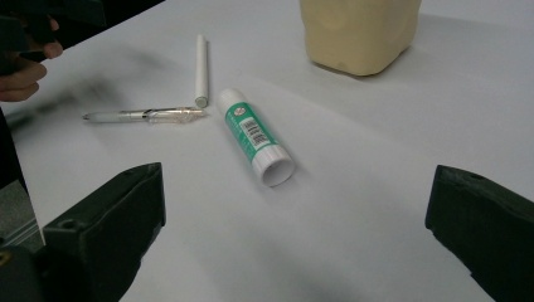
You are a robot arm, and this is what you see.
Prompt: How wide is the glue stick at (x=270, y=160), so I know how far to open the claw? Roughly is fine.
Response: 2 centimetres

Prompt: Say how far the white stick at (x=200, y=91) is from the glue stick at (x=270, y=160). Roughly is fine.
Response: 13 centimetres

Prompt: For my depth test, please say which of the white stick at (x=200, y=91) and the glue stick at (x=270, y=160) is the farther object.
Response: The white stick

